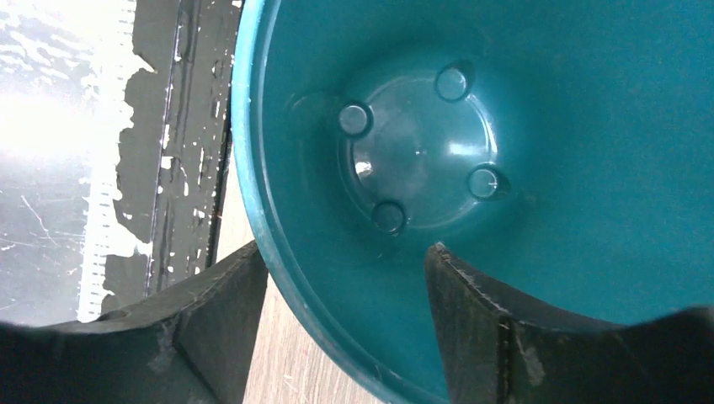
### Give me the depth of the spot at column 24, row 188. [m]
It's 0.372 metres away.

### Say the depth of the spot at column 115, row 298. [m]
It's about 0.390 metres away.

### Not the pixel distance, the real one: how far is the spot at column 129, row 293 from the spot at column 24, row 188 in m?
roughly 0.150 metres

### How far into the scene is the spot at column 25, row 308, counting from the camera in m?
Roughly 0.387 metres from the viewpoint.

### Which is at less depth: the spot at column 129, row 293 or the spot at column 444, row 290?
The spot at column 444, row 290 is closest.

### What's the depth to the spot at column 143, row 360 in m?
It's about 0.060 metres away.

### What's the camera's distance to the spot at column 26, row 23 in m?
It's about 0.356 metres away.

